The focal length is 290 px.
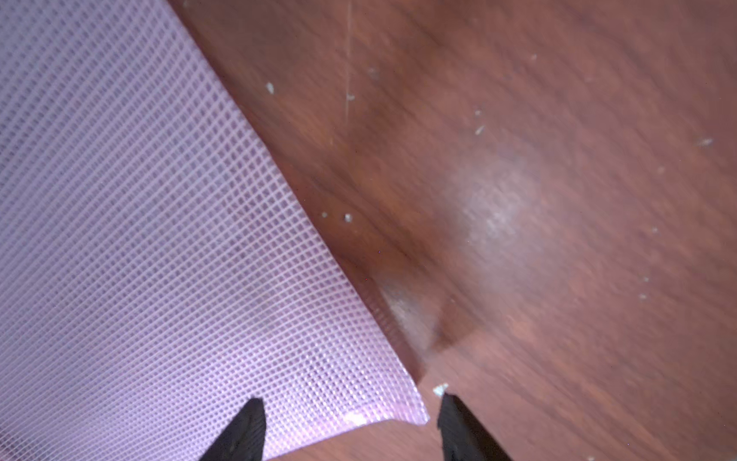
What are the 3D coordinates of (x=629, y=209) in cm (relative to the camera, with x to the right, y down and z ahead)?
(7.6, -0.6, 8.8)

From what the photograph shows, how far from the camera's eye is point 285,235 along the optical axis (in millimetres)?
99

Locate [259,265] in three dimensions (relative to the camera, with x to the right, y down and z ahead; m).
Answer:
(-0.040, 0.012, 0.104)

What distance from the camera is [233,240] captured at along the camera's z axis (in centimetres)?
10.0

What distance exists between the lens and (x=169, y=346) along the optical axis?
0.118 meters

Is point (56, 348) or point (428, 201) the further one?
point (56, 348)

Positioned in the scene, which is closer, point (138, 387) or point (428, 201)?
point (428, 201)

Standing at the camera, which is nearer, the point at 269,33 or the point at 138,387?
the point at 269,33

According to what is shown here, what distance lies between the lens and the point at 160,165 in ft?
0.300

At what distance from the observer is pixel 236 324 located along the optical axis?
113mm

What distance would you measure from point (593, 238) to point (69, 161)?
171 mm

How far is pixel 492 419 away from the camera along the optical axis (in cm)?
12.2

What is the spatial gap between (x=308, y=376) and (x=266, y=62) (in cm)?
11.0

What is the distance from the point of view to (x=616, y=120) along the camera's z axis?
0.080 meters

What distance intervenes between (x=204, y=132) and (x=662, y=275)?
149mm

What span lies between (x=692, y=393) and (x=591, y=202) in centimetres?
8.5

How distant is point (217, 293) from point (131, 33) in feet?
0.265

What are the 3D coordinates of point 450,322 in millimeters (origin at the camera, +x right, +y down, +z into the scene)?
(30, 32, 107)

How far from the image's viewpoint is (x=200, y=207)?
0.316 ft

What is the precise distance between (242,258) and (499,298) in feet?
0.302

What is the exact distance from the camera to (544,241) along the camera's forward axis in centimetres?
9.3
